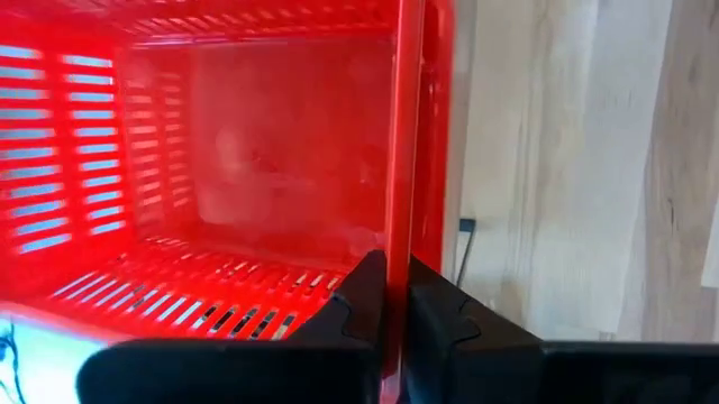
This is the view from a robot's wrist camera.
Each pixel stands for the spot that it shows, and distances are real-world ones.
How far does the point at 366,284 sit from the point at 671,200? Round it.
Close to 11 in.
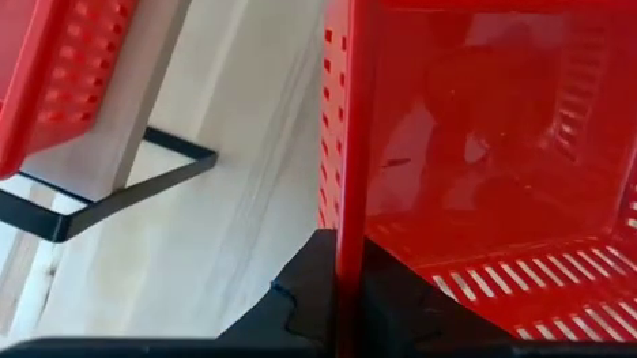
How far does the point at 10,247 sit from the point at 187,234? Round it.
Close to 6 in.
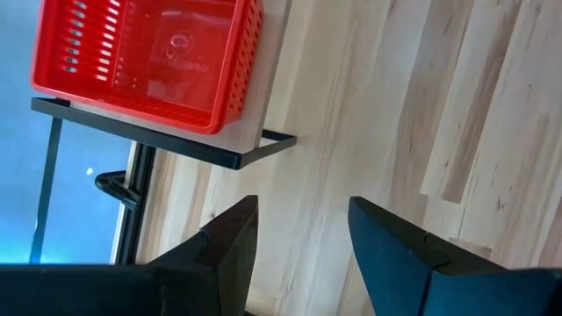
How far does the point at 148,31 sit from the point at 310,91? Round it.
Close to 8 in.
